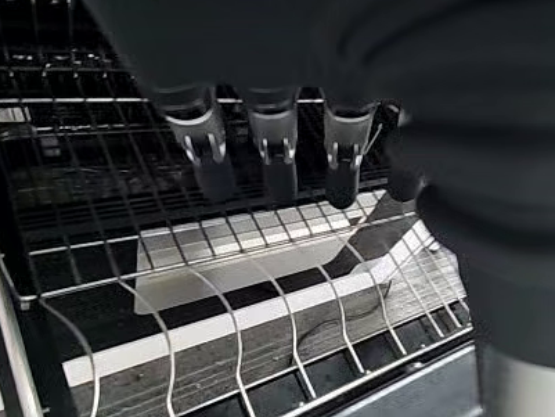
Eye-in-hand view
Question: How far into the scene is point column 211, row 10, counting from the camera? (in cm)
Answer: Around 7.4 centimetres.

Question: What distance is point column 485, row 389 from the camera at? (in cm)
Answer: 7.7 centimetres from the camera.

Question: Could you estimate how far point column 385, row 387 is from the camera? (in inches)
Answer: About 6.1 inches from the camera.

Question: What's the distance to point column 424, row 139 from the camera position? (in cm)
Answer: Roughly 6.2 centimetres.

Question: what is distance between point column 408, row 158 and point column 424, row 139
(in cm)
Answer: About 0.5 centimetres apart.

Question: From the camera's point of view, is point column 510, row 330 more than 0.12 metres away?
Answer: nope

